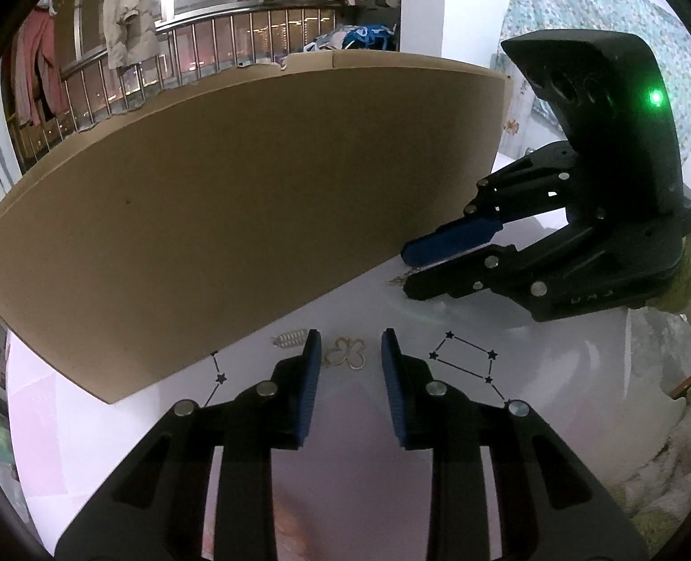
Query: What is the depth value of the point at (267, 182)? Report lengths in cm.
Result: It's 8.4 centimetres away.
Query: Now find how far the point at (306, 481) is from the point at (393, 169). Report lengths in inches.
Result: My estimate is 5.4 inches.
